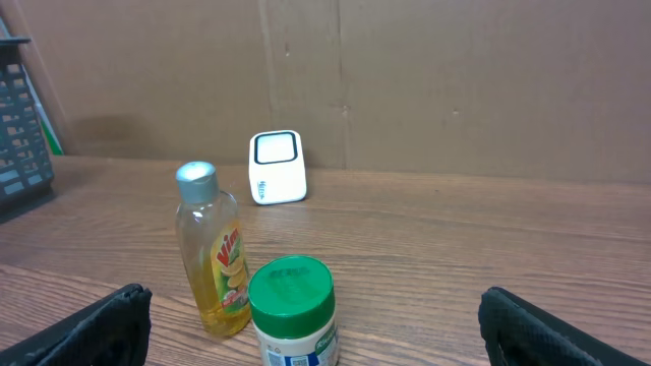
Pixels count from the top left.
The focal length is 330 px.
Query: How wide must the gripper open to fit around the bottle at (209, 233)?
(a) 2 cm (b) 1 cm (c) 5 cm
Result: c
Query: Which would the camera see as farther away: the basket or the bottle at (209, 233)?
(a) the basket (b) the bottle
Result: a
